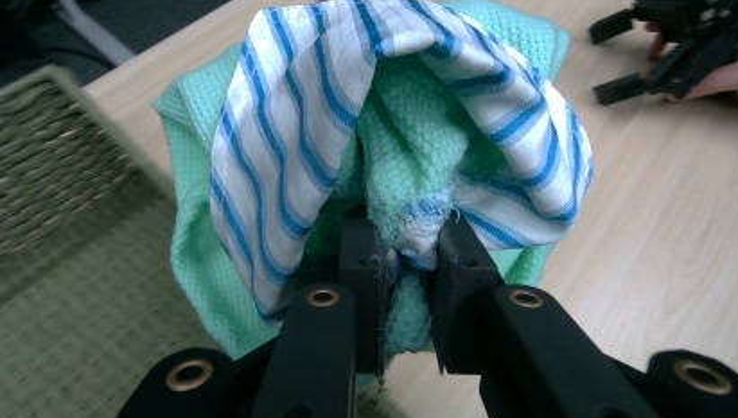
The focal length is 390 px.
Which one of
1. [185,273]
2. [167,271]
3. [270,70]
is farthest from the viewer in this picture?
[167,271]

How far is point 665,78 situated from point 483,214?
1.208 feet

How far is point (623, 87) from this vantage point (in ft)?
1.216

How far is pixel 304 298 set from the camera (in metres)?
0.071

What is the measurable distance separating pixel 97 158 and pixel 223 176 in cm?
26.4

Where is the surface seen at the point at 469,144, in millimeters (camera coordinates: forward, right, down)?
(96, 25, -16)

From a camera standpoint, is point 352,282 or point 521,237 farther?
point 521,237

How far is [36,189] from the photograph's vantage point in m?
0.275

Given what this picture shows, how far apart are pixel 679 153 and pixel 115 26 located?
1.697 m

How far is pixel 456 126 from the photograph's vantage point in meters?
0.092

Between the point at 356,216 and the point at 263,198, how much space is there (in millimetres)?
23

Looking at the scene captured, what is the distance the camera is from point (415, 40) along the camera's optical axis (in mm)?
71

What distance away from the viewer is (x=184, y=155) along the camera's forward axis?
131mm

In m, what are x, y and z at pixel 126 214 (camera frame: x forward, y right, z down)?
(0.314, -0.197, 0.004)

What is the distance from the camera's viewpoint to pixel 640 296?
304 mm

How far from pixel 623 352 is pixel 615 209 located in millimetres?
122

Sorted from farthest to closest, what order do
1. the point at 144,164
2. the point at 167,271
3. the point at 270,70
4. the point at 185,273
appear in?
the point at 167,271
the point at 144,164
the point at 185,273
the point at 270,70

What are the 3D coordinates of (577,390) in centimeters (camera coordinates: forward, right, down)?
(5.0, 2.7, 2.4)

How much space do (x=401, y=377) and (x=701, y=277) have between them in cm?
25.8

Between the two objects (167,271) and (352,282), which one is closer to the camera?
(352,282)

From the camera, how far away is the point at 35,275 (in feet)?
0.948

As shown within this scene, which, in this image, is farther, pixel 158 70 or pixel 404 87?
pixel 158 70

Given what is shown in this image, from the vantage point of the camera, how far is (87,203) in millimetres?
312
